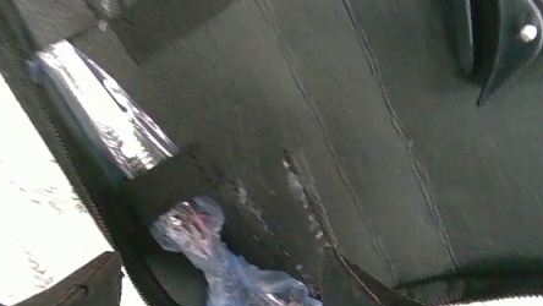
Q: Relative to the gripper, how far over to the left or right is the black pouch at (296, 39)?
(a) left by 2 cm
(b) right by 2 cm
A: b
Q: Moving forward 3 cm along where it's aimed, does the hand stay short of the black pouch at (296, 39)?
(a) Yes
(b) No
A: a
